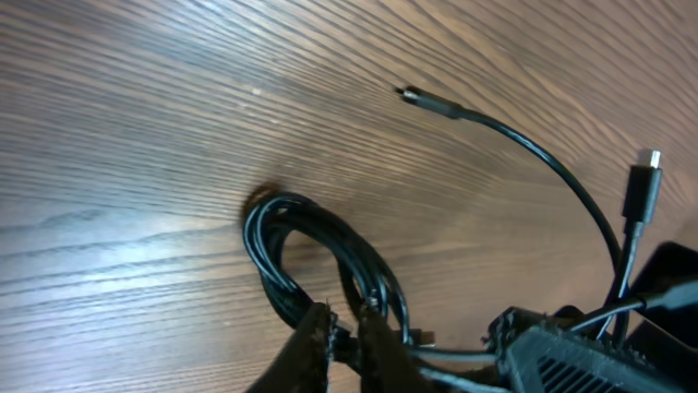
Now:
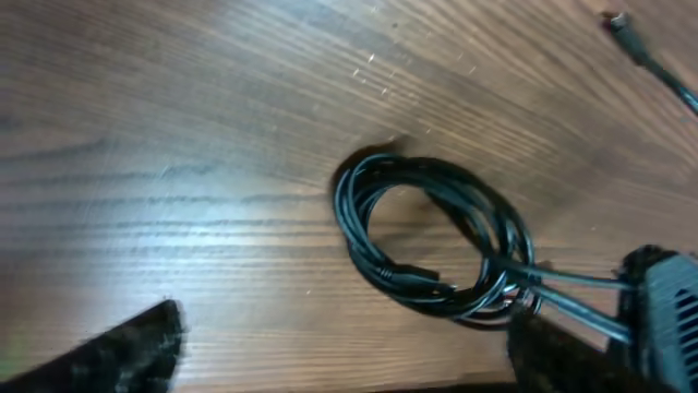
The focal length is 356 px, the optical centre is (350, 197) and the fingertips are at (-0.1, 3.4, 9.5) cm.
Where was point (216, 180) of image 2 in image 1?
[106, 225]
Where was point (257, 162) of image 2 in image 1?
[151, 201]
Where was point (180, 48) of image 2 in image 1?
[42, 97]
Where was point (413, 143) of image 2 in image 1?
[312, 167]
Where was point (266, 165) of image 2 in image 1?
[161, 204]
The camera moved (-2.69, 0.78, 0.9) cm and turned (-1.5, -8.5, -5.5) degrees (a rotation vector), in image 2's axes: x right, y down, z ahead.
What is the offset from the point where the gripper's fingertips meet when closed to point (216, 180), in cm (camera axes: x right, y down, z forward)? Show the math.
In image 1: (106, 225)
Lens distortion: small
Without the rotation = (106, 225) rotated by (1.5, 8.5, 5.5) degrees = (176, 195)
Disparity in x = 176 - 216 = -40 px
Pixels from centre = 176 - 350 = -174 px
Depth = (focal length · move right - pixels from centre · move ahead) / disparity = (356 · (-2.69) - (-174) · 0.9) / (-40) = (-957.64 - (-156.6)) / (-40) = -801.04 / (-40) = 20.0 cm
Right of the camera = (x - centre x) · depth / focal length = (216 - 350) · 20.0 / 356 = -7.5 cm
Down from the camera = (y - centre y) · depth / focal length = (180 - 197) · 20.0 / 356 = -1.0 cm
From the fingertips = (right, down, depth) - fingertips = (-7.5, -1.0, 20.0) - (-0.1, 3.4, 9.5) = (-7.4, -4.4, 10.5) cm
Would the fingertips close on that exact spot? no
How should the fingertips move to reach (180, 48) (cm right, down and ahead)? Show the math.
In image 1: (42, 97)
Lens distortion: small
Without the rotation = (42, 97) rotated by (1.5, 8.5, 5.5) degrees = (132, 74)
Disparity in x = 132 - 180 = -48 px
Pixels from centre = 132 - 350 = -218 px
Depth = (focal length · move right - pixels from centre · move ahead) / disparity = (356 · (-2.69) - (-218) · 0.9) / (-48) = (-957.64 - (-196.2)) / (-48) = -761.44 / (-48) = 15.9 cm
Right of the camera = (x - centre x) · depth / focal length = (180 - 350) · 15.9 / 356 = -7.6 cm
Down from the camera = (y - centre y) · depth / focal length = (48 - 197) · 15.9 / 356 = -6.7 cm
From the fingertips = (right, down, depth) - fingertips = (-7.6, -6.7, 15.9) - (-0.1, 3.4, 9.5) = (-7.5, -10.1, 6.4) cm
Would the fingertips close on that exact spot? no
